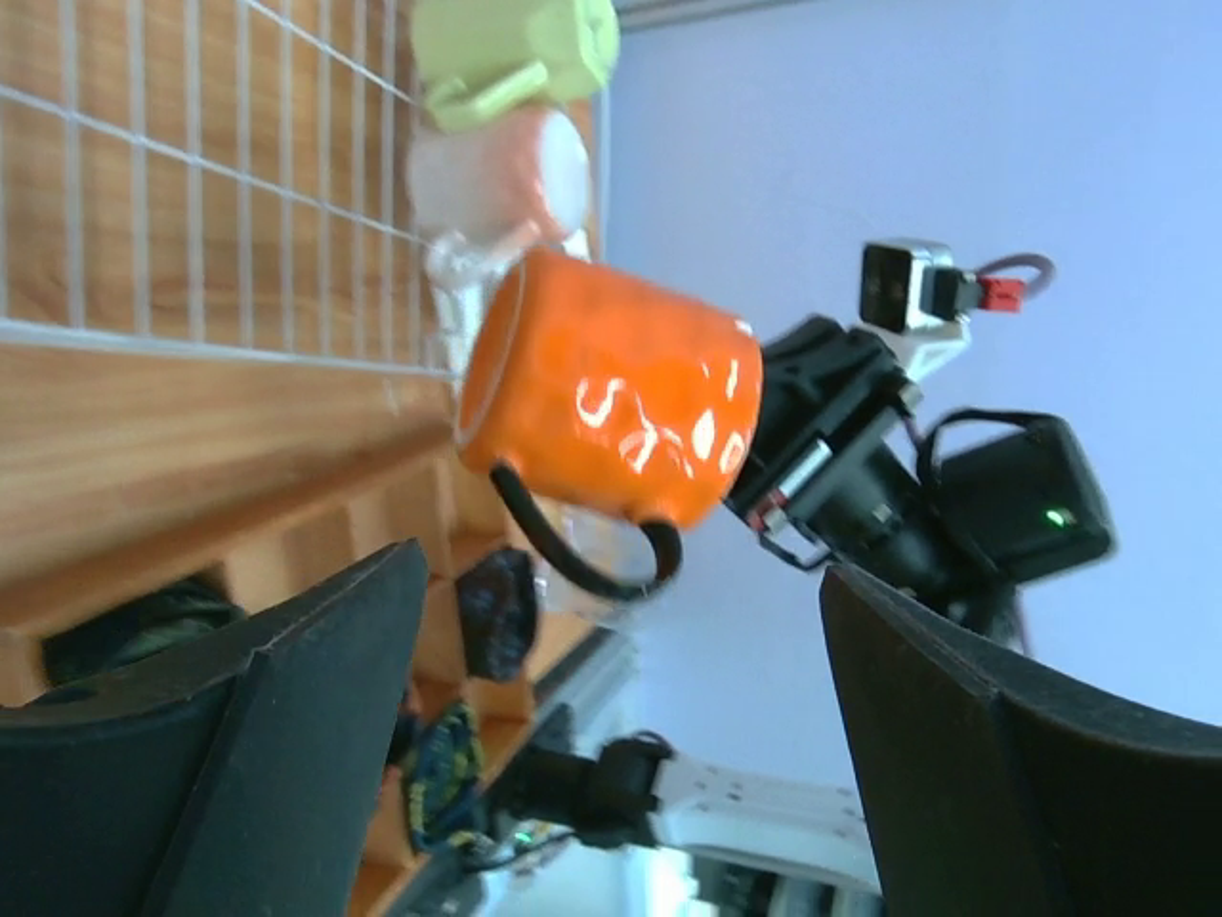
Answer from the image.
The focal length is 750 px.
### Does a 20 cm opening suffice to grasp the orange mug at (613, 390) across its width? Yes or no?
yes

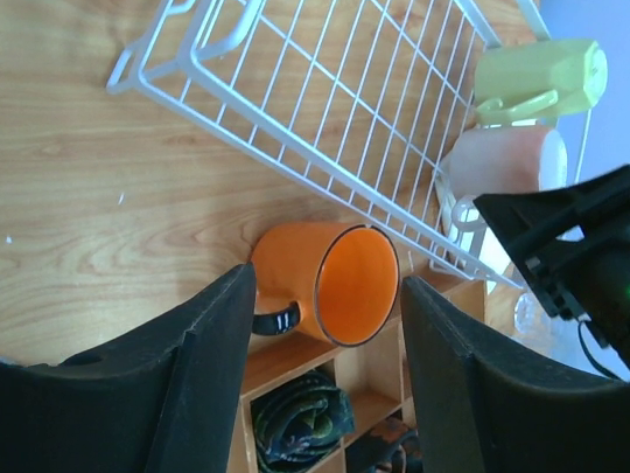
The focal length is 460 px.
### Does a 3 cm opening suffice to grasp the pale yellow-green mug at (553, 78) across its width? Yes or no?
no

